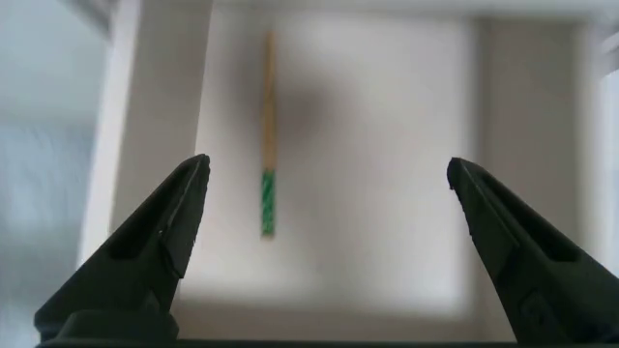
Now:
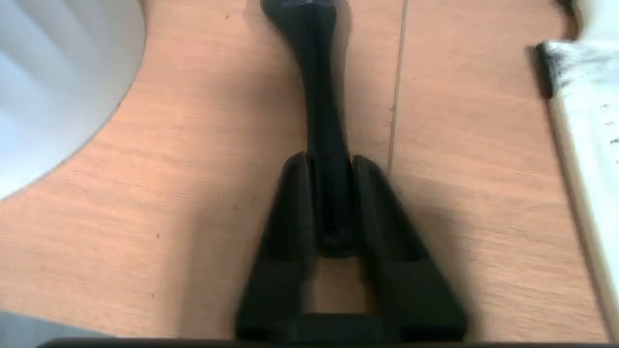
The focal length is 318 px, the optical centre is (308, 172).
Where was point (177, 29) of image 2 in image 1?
out of view
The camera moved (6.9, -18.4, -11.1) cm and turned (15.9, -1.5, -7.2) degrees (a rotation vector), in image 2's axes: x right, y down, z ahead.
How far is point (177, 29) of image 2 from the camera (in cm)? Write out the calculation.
Same point in image 1: out of view, so can't triangulate
Depth by eye: about 17.1 cm
